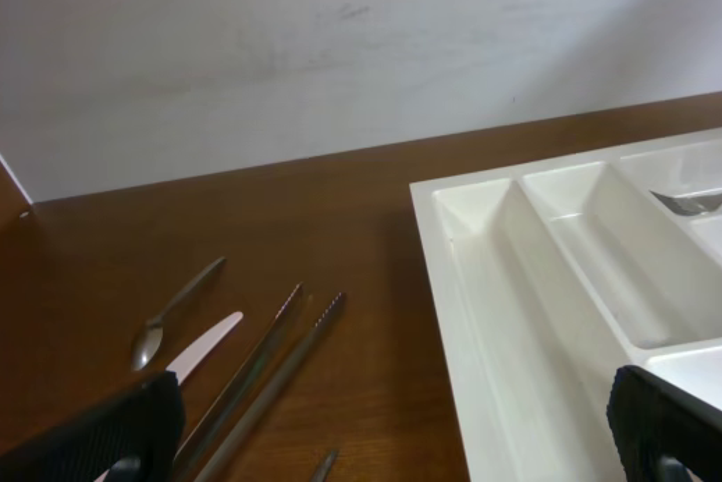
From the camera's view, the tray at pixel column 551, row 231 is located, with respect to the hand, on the right.
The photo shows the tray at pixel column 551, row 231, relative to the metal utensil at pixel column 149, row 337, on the right.
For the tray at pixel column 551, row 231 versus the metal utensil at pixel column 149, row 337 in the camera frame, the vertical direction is up.
